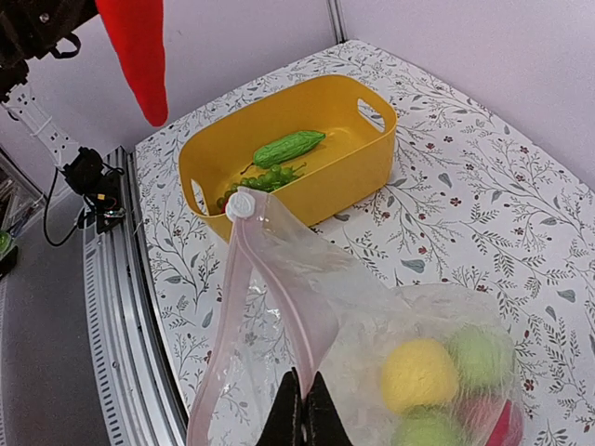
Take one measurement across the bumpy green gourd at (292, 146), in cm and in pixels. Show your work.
Actual size ~ 13.0 cm
Opposite edges: (254, 163), (322, 133)
Apparent size = sqrt((322 - 254)**2 + (163 - 133)**2) = 74 px
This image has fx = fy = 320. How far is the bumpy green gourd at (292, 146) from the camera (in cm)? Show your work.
Distance from the camera = focal length * actual size / apparent size = 320 * 13.0 / 74 = 56.2 cm
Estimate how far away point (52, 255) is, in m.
0.593
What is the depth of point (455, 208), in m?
0.427
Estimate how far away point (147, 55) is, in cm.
17.3
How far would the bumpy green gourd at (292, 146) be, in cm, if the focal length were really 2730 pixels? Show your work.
Distance from the camera = focal length * actual size / apparent size = 2730 * 13.0 / 74 = 479.6 cm
